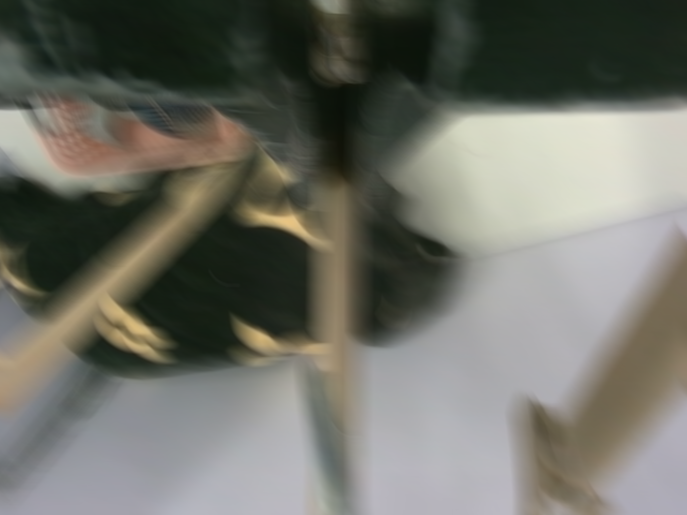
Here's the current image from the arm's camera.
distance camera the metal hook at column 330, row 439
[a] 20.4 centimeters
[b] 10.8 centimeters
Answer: b
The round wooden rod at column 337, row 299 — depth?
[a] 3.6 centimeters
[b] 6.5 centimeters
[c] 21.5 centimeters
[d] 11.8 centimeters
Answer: d
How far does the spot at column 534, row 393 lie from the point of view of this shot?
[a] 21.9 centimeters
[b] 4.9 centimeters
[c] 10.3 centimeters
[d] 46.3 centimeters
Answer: d
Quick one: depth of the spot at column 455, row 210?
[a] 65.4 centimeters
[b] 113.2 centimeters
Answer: a
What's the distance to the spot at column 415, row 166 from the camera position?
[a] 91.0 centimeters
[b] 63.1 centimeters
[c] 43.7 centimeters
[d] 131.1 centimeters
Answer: b
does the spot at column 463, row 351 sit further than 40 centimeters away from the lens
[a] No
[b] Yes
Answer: b
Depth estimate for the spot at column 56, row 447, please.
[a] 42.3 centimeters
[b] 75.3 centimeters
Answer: b
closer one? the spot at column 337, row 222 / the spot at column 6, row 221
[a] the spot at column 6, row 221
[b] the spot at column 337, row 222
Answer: b
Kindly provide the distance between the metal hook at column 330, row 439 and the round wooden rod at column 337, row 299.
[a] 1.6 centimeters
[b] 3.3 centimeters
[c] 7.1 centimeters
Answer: b
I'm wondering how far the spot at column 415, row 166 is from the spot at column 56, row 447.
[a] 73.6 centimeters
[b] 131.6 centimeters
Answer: a
